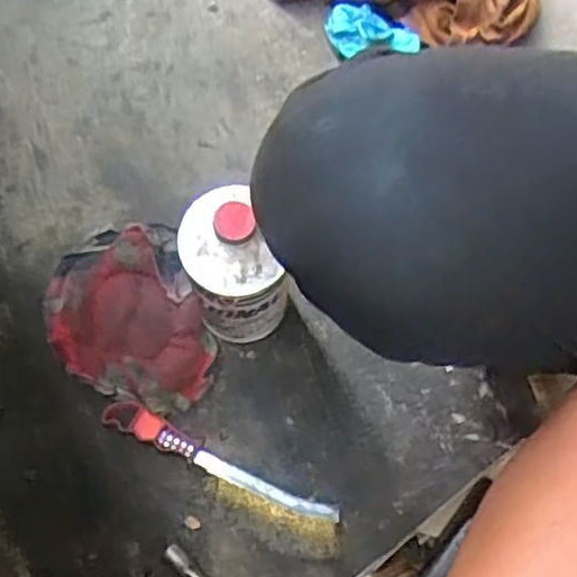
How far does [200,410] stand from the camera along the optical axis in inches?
27.28

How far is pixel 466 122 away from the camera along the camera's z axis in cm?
28.9

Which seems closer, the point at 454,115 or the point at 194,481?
the point at 454,115

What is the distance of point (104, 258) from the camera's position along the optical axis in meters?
0.728

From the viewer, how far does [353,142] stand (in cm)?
28.9

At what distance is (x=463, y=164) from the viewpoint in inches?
11.37

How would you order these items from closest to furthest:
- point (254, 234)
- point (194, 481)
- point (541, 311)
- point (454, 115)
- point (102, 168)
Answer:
point (454, 115) → point (541, 311) → point (254, 234) → point (194, 481) → point (102, 168)

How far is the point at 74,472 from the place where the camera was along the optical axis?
68.0 centimetres

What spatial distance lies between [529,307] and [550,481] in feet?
0.251

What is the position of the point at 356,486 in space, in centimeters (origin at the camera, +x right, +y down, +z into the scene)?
(6.3, 18.3, 68.5)

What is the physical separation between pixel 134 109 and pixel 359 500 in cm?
45.1

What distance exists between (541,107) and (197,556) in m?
0.511

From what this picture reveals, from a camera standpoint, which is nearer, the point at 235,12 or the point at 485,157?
the point at 485,157

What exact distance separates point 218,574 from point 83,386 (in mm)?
211

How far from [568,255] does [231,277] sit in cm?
28.5

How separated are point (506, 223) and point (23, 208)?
1.878ft

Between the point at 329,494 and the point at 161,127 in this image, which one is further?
the point at 161,127

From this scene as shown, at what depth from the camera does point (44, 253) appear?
0.734 metres

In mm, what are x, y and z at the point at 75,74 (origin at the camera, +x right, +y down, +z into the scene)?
(-220, -220, 783)

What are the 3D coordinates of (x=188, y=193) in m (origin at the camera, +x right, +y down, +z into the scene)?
(-0.102, -0.096, 0.765)

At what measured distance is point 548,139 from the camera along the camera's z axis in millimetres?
293

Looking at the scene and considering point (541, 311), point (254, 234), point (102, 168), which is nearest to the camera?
point (541, 311)

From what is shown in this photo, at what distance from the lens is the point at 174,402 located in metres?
0.689
